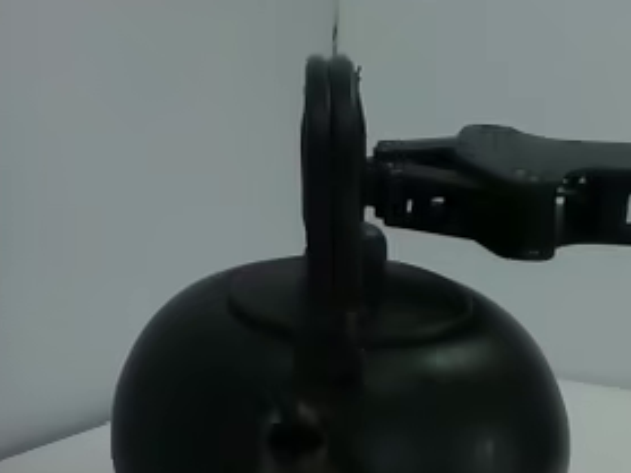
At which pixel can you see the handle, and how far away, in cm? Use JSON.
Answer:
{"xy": [335, 186], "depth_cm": 35.2}

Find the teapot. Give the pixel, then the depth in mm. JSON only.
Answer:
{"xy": [344, 458], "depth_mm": 341}

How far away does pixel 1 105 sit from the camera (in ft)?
2.089

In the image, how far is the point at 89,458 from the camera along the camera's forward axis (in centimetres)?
66.8

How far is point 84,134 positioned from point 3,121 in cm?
6.1

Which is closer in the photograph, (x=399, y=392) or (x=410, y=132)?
(x=399, y=392)

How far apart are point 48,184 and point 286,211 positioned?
0.236 metres

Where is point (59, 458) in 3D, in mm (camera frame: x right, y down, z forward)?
(-125, 109, 666)

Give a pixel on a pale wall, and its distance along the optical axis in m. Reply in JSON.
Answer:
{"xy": [64, 41], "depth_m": 0.671}

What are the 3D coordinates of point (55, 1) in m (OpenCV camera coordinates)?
(-0.126, -0.115, 0.663)

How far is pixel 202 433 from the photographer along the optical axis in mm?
356

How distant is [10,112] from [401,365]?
0.344 meters

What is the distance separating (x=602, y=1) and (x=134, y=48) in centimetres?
29.1

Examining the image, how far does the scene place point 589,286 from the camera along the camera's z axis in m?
0.861

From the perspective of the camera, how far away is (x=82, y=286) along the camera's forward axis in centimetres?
70.5

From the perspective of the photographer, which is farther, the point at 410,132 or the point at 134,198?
the point at 410,132

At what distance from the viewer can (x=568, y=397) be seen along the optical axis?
82.9 cm

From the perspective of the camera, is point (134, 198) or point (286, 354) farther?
point (134, 198)

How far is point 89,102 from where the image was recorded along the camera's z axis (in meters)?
0.694

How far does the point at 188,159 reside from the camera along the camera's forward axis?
2.551 feet
